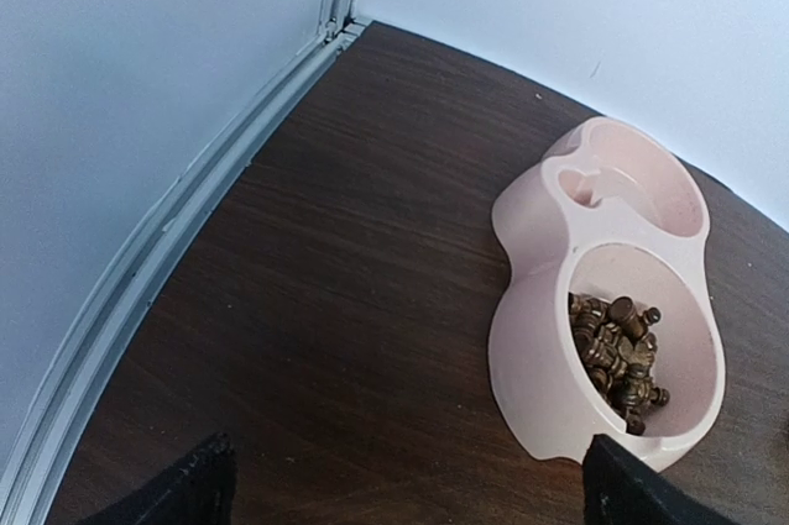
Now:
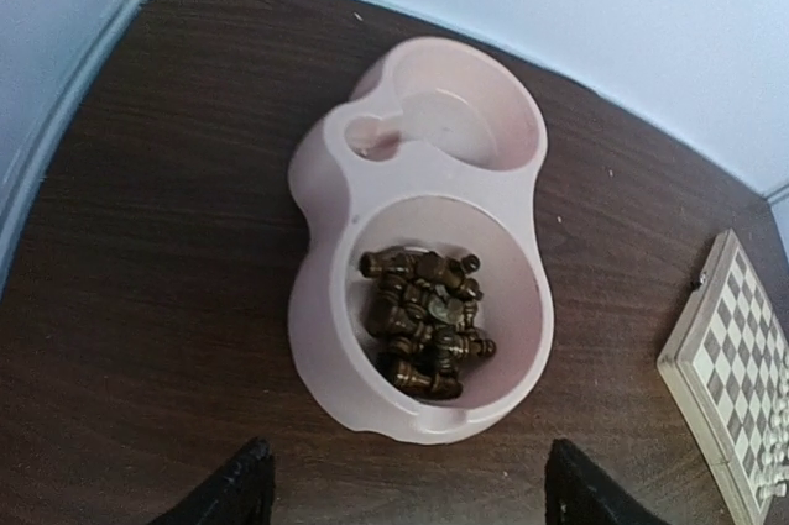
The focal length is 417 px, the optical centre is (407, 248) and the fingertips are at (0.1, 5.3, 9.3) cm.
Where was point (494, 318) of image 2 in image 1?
[666, 371]
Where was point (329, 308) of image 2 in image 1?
[554, 324]
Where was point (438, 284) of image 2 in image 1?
[627, 327]
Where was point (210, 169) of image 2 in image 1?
[420, 195]
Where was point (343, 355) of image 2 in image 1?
[565, 369]
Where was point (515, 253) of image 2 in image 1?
[693, 311]
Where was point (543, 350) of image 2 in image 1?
[717, 400]
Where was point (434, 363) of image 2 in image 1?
[622, 400]
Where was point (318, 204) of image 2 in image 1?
[528, 238]
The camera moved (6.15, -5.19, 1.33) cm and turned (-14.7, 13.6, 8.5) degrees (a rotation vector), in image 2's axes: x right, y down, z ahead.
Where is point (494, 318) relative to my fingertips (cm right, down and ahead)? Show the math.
In image 1: (666, 371)
Lens distortion: too large to triangulate
Depth ≈ 26.8 cm
Right of the camera = (x - centre x) · depth / focal length = (494 - 407) · 26.8 / 417 = 5.6 cm
Down from the camera = (y - centre y) · depth / focal length = (318 - 248) · 26.8 / 417 = 4.5 cm
Offset = (right, down, depth) - fingertips = (5.6, 4.5, 26.8) - (0.1, 5.3, 9.3) = (5.5, -0.8, 17.5) cm
Between the fingers? no
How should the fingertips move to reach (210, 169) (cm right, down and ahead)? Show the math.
In image 1: (420, 195)
Lens distortion: too large to triangulate
Depth ≈ 24.8 cm
Right of the camera ≈ -12.8 cm
Down from the camera ≈ -5.1 cm
Offset = (right, down, depth) - fingertips = (-12.8, -5.1, 24.8) - (0.1, 5.3, 9.3) = (-12.9, -10.4, 15.5) cm
Between the fingers? no
